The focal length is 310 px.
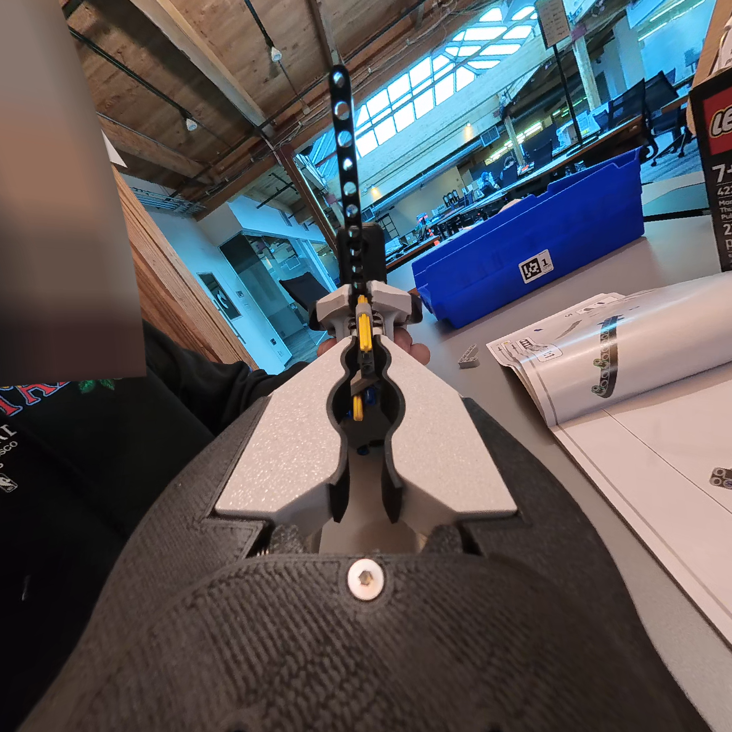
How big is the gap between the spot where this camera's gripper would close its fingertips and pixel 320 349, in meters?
0.102

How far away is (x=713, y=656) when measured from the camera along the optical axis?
0.093m

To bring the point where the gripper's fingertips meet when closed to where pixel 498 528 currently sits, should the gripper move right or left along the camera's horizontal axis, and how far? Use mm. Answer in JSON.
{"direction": "right", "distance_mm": 26}

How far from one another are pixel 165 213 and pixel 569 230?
212.87 inches

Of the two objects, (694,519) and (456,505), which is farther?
(694,519)

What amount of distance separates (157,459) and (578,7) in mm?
7614

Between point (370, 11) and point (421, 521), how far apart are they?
5646mm

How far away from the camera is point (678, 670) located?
0.094 m

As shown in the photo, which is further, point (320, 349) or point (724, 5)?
point (724, 5)

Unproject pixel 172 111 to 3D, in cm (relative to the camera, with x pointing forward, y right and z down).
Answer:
(354.9, -223.6, -294.1)

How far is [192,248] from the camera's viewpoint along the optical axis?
15.142 feet

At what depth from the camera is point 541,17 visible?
2354 millimetres

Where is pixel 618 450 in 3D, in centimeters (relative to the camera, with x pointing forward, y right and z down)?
(16.2, 13.3, 4.4)

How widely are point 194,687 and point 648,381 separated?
0.229 m

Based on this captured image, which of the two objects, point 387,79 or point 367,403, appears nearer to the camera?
point 367,403

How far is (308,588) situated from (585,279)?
17.95 inches

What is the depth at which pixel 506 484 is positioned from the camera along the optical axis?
2.72 inches

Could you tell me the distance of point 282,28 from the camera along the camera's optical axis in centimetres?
335.2

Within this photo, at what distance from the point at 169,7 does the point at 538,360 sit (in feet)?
13.016

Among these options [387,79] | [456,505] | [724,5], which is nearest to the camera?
[456,505]

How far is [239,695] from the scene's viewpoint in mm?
39

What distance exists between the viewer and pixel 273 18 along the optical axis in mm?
3192

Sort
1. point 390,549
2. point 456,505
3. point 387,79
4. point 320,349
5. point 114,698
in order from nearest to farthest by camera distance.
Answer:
point 114,698 → point 456,505 → point 390,549 → point 320,349 → point 387,79

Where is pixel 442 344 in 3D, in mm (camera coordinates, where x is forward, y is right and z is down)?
(439, 109, -31)

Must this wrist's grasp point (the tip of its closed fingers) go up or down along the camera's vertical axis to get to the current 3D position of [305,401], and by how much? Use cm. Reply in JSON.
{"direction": "down", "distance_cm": 2.5}

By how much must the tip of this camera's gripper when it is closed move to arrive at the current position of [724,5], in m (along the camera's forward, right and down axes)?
(0.124, 0.323, -0.311)

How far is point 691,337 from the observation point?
16.4 cm
